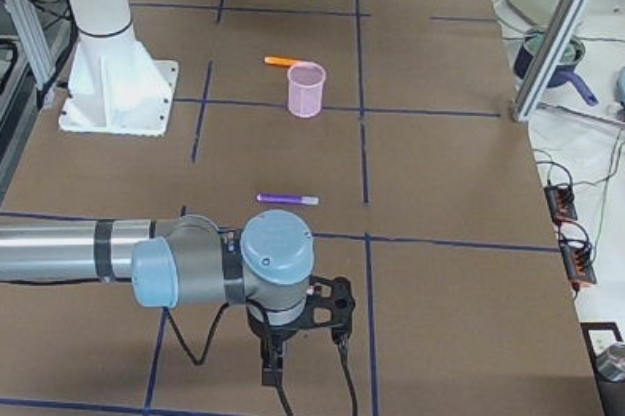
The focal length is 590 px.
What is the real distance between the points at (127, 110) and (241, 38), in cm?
41.4
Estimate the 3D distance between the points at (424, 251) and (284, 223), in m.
0.70
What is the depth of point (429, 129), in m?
1.44
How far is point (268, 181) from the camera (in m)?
1.33
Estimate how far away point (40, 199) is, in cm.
130.1
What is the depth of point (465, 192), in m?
1.31
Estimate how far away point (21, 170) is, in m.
1.35
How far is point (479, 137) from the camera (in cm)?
141.7
